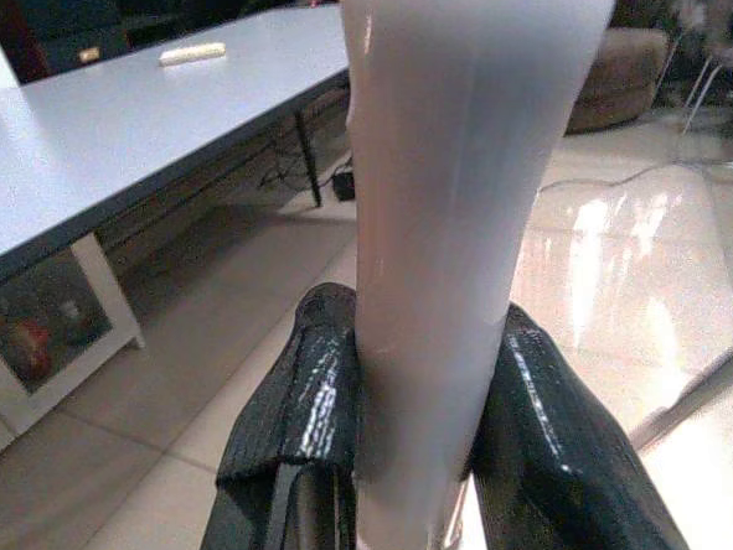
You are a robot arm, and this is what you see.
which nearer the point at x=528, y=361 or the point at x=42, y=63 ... point at x=528, y=361
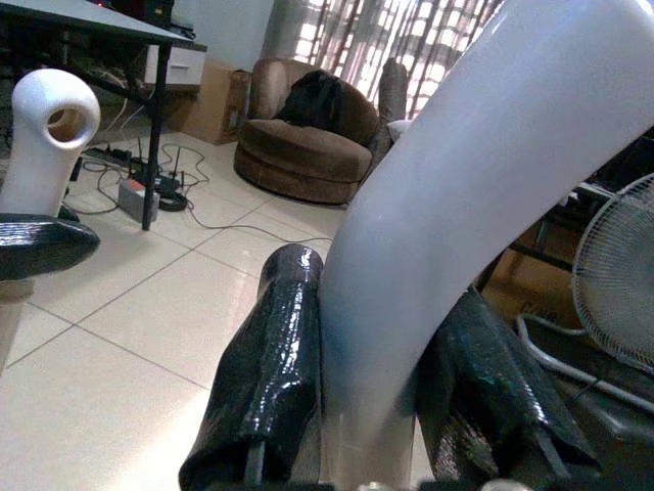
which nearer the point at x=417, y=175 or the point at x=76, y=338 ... point at x=417, y=175
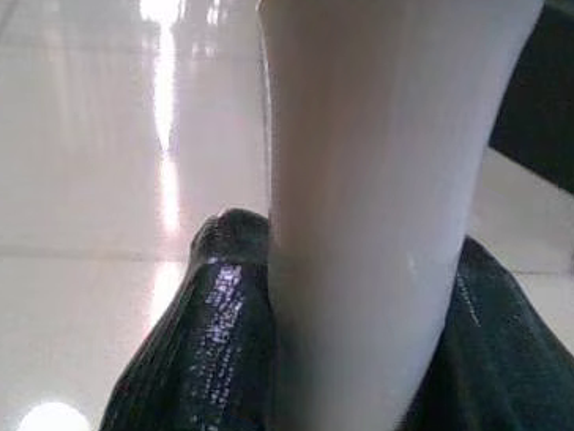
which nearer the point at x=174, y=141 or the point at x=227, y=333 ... point at x=227, y=333
